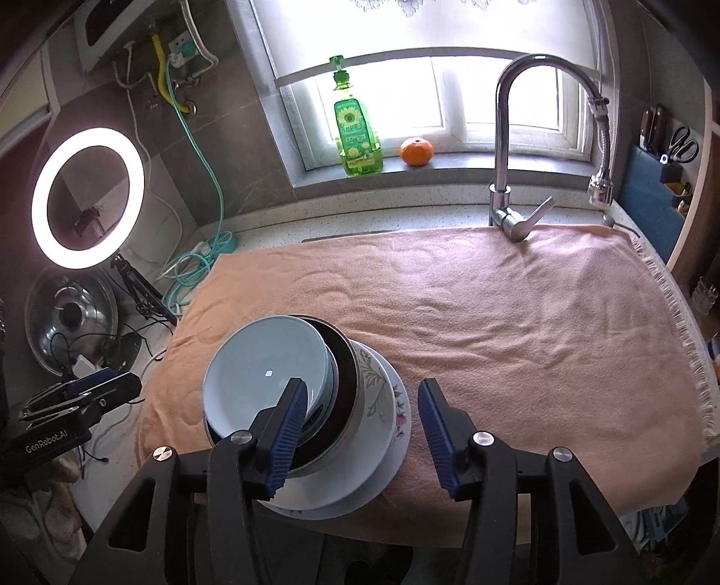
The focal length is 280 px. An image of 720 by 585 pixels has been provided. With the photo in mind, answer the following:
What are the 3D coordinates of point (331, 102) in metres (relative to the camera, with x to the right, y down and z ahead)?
(-0.062, -0.432, 0.451)

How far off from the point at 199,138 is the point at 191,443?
0.664 metres

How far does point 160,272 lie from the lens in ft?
1.949

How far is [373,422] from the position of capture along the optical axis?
235 millimetres

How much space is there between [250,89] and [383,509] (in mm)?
733

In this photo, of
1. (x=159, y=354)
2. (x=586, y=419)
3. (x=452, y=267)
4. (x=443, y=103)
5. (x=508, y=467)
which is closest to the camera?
(x=508, y=467)

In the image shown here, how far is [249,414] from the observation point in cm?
19.0

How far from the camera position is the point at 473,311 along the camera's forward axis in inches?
13.09

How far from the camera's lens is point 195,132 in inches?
19.14

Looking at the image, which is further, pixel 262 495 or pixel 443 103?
pixel 443 103

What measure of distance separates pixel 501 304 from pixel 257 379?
29.8 cm

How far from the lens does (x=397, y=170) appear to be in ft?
1.800

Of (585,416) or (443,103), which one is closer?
(585,416)

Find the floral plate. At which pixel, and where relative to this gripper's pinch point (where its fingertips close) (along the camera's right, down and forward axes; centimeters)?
(400, 405), offset (3.6, 5.2, 12.7)

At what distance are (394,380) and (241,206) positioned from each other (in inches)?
25.09

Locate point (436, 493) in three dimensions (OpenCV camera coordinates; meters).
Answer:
(0.069, 0.167, 0.211)

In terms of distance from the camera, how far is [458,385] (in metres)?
0.275

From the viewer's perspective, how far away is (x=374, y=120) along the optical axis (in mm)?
584
